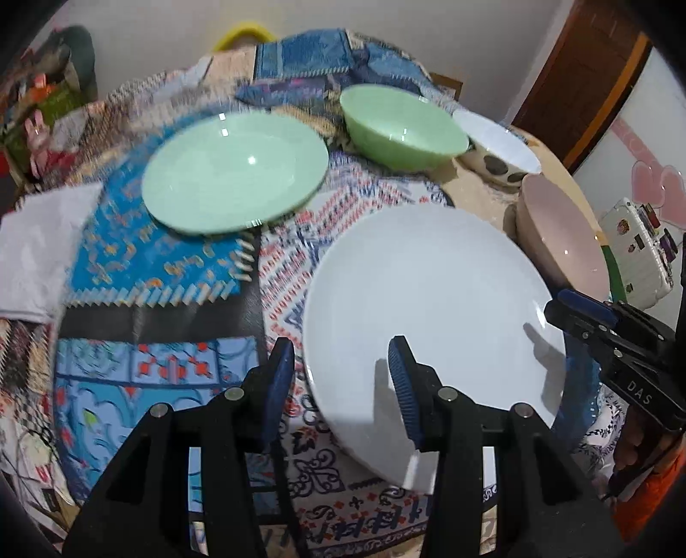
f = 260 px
Input: Am I right that the spot at (305, 245) is closer to the camera than the spot at (487, 205), or not?
Output: yes
Input: Is there a white plate in view?
Output: yes
Input: Locate the green plate with one point.
Output: (233, 171)
Input: Checking: how far is the pink bowl from my camera right now, in meters?
Output: The distance between the camera and the pink bowl comes out to 0.237 m.
Input: Let me know how far beyond the spot at (215, 249) the spot at (159, 130) sits along the viewing direction. [meters]
Output: From the viewpoint, the spot at (159, 130) is farther than the spot at (215, 249) by approximately 0.035 m.
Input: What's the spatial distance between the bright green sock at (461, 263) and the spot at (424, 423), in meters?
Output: I can't spot any bright green sock.
Input: Locate the white bowl with one point.
Output: (497, 145)
